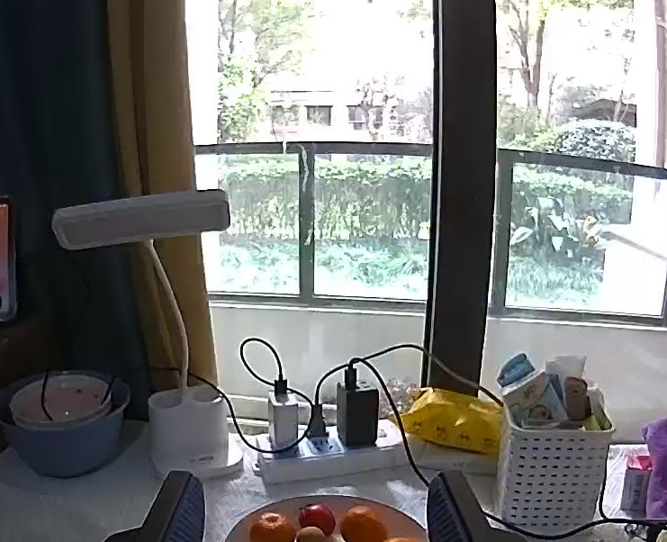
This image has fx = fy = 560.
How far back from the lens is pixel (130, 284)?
About 24.9 inches.

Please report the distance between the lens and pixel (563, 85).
It's about 78.0 inches away.

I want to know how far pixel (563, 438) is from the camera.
I'd say 17.3 inches.

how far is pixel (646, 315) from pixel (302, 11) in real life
My estimate is 79.5 inches.

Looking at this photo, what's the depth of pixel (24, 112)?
Pixel (24, 112) sits about 25.1 inches away.

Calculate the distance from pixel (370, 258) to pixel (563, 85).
64.7 inches

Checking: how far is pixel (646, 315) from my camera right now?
Maybe 81.9 inches.

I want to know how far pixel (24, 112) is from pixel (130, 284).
Looks like 11.3 inches.

